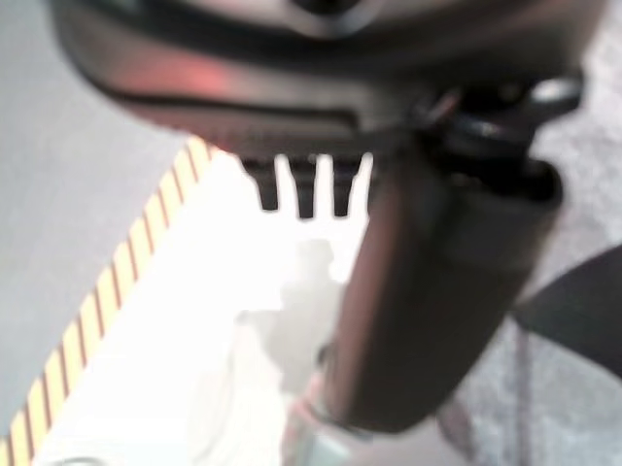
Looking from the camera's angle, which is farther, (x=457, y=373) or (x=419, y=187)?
(x=457, y=373)

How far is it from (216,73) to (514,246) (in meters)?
0.06

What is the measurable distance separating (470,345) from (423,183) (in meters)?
0.04

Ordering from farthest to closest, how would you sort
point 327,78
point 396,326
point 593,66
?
1. point 593,66
2. point 396,326
3. point 327,78

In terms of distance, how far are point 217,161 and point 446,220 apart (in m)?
0.67

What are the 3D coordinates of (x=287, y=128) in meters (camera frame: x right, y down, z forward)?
(-0.007, -0.022, 0.055)

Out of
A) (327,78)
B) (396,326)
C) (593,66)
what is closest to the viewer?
(327,78)

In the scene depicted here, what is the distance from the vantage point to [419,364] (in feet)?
0.26

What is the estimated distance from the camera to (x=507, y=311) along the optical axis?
6.7 centimetres

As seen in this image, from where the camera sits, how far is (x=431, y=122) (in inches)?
2.05

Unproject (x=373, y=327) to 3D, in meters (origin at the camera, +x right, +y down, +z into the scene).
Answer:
(0.013, 0.021, 0.077)

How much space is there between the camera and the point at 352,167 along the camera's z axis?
144 millimetres

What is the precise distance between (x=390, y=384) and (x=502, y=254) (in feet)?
0.17

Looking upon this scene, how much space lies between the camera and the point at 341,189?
0.17 meters

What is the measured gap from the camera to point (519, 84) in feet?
0.15

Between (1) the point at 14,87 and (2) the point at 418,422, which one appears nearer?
(2) the point at 418,422

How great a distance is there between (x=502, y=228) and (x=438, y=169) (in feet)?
0.05

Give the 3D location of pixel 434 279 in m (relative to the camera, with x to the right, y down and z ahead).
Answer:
(0.023, 0.007, 0.062)

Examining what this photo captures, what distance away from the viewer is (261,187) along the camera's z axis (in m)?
0.15

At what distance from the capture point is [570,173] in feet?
1.66

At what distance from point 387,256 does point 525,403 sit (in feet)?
2.02

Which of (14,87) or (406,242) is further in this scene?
(14,87)

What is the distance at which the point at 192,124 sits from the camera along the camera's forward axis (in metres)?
0.05
